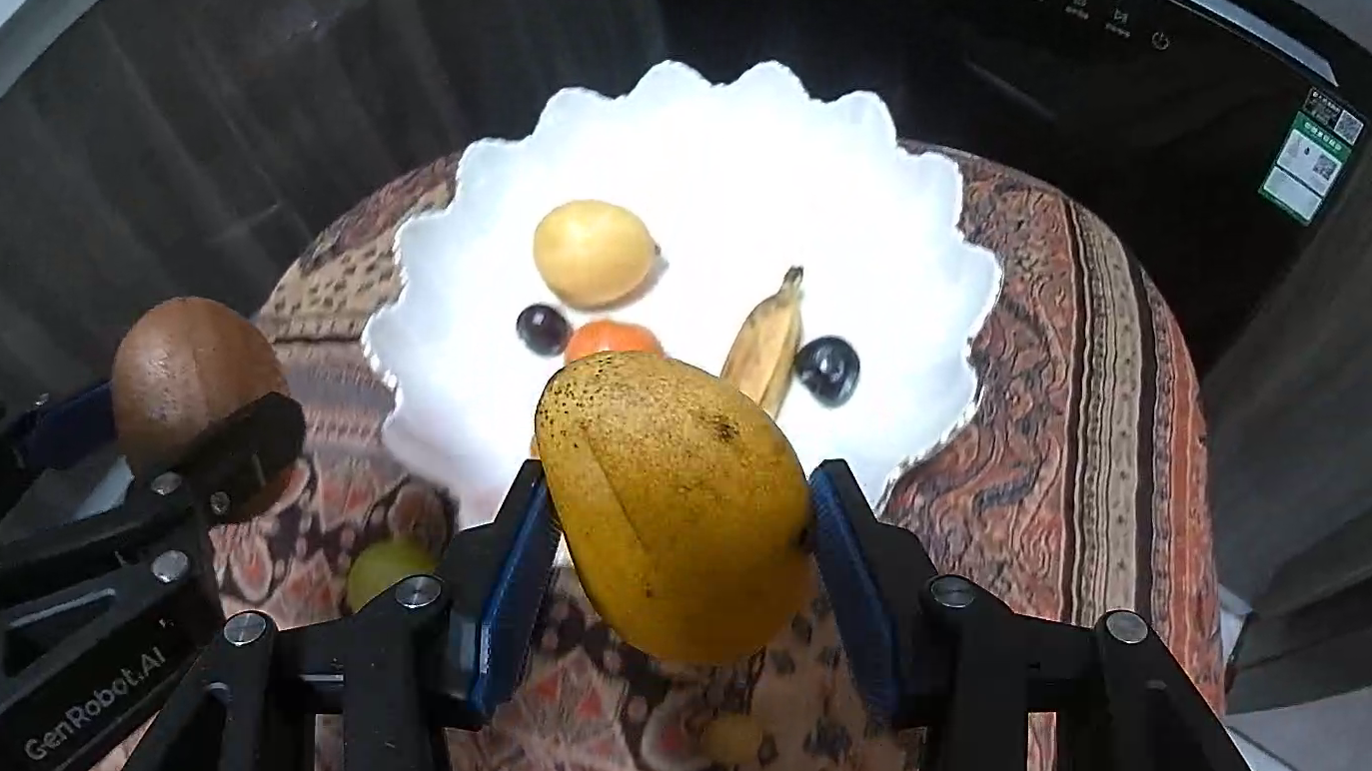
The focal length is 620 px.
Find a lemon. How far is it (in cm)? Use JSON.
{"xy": [593, 254], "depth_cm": 29.2}
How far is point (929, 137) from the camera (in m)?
0.454
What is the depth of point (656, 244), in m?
0.341
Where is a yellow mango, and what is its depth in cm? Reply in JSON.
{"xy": [676, 503], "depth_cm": 9.6}
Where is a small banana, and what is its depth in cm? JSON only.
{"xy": [765, 349], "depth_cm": 26.3}
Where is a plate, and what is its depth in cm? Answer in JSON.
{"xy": [905, 244], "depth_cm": 27.6}
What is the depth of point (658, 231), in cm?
34.4
